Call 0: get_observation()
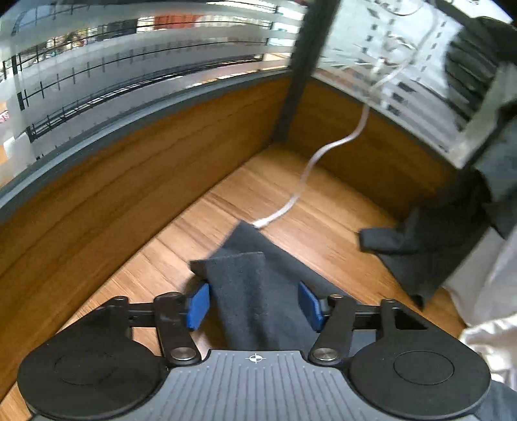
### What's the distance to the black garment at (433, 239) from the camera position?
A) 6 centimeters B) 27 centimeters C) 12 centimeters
B

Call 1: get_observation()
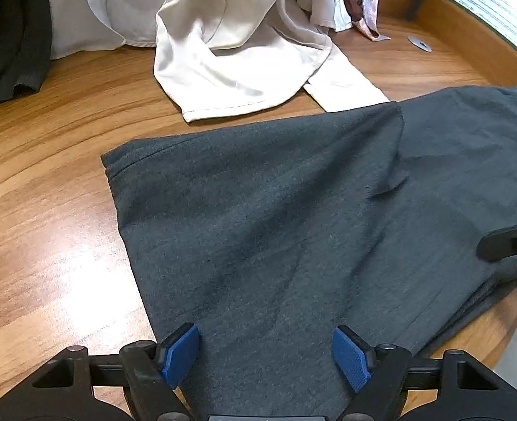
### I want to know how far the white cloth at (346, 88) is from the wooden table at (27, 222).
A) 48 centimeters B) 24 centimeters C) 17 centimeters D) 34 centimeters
D

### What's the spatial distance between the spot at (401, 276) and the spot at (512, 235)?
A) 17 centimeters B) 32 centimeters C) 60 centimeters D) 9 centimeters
D

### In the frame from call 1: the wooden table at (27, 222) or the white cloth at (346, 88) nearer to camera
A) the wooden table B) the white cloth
A

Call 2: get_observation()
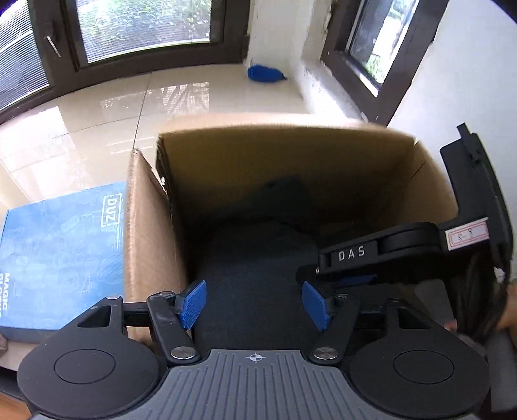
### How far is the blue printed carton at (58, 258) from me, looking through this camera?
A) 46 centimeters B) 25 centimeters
B

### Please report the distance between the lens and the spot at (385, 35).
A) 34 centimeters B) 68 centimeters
A

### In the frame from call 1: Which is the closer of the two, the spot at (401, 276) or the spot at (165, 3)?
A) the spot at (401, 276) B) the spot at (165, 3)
A

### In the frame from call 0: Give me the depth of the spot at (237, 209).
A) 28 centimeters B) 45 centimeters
A

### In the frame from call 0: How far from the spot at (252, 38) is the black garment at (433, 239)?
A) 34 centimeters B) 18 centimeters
A

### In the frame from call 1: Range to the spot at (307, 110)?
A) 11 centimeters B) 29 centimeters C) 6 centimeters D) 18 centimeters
B

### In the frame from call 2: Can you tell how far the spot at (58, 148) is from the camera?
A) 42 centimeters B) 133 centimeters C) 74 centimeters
A

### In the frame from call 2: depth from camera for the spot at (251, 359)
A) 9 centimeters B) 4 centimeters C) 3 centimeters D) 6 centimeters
D

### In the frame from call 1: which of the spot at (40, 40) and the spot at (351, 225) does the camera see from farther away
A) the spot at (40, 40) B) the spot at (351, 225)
A

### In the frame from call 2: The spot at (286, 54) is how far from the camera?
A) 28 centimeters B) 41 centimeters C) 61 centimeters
C

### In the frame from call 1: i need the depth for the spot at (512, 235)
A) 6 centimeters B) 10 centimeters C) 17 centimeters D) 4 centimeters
C

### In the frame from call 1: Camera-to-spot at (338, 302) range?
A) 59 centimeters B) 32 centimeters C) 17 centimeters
C

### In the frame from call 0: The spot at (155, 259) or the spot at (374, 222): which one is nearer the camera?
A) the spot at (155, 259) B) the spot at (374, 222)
A

